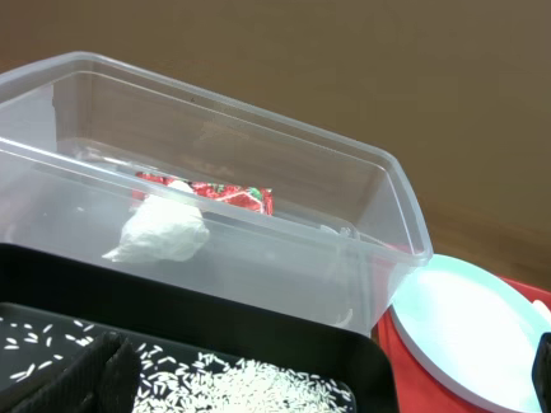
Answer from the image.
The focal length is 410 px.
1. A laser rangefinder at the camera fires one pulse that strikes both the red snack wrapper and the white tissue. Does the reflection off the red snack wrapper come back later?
yes
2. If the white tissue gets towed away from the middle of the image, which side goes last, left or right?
right
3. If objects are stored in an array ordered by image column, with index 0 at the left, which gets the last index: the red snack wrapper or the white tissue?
the red snack wrapper
